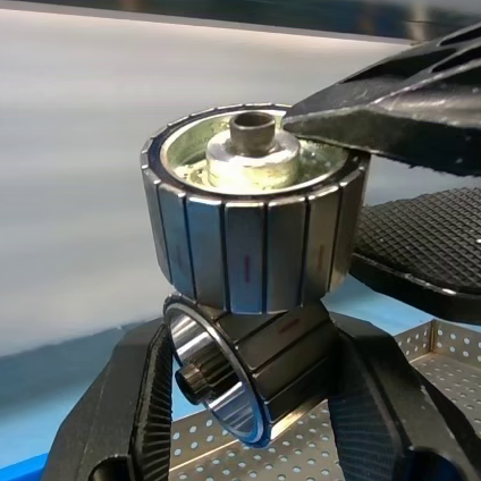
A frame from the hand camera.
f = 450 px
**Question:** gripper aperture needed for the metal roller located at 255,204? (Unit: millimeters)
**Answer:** 35 millimetres

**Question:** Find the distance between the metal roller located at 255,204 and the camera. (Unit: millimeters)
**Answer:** 64 millimetres

